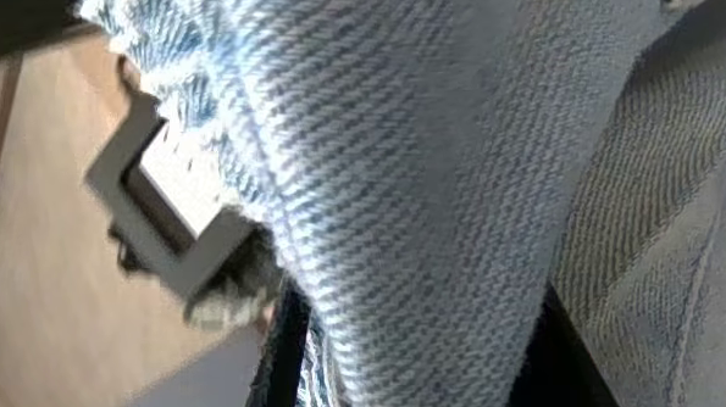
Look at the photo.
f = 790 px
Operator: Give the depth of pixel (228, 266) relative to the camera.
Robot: I'd estimate 0.506 m.
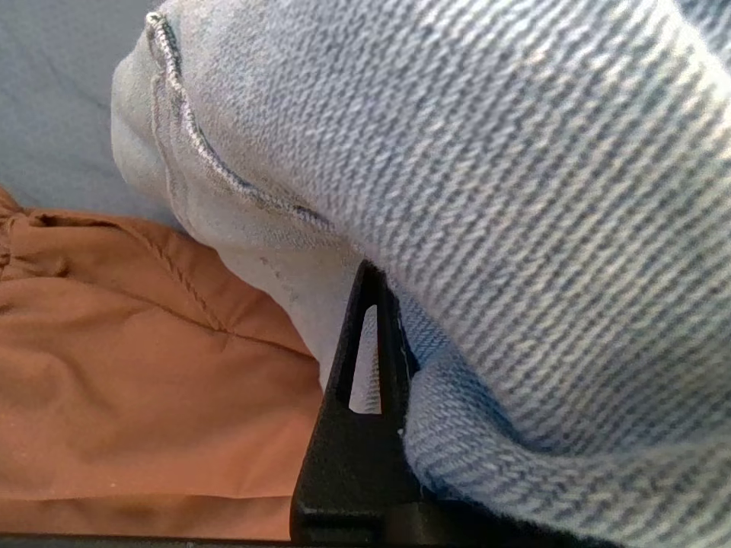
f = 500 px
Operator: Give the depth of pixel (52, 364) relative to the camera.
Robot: I'd estimate 0.267 m.
